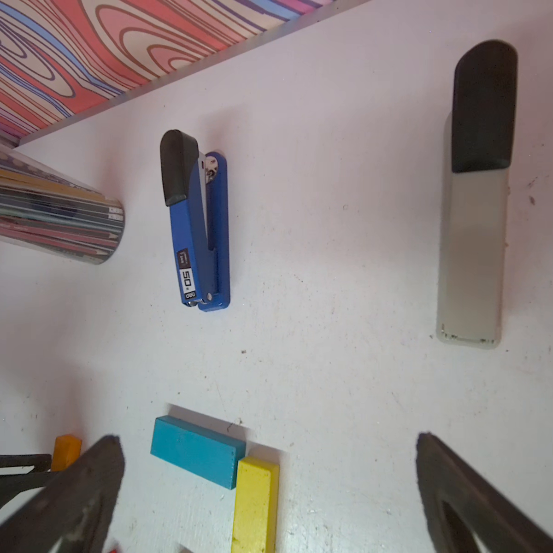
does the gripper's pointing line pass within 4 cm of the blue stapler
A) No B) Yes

A) No

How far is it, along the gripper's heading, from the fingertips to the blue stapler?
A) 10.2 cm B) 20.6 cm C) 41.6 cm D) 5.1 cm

B) 20.6 cm

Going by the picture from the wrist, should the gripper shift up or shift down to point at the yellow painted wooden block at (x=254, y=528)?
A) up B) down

B) down

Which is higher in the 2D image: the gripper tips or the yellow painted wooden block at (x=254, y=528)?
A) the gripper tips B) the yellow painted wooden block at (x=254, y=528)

A) the gripper tips

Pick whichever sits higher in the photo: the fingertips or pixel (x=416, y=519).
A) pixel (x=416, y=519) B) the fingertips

B) the fingertips

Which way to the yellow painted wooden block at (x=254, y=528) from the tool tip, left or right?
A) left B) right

A) left

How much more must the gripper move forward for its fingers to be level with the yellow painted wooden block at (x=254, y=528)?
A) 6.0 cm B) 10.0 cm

A) 6.0 cm

